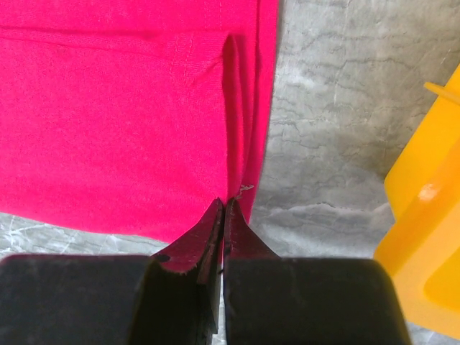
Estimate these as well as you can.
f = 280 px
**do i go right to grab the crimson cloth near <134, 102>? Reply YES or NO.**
NO.

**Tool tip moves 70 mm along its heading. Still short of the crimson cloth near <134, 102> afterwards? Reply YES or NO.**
NO.

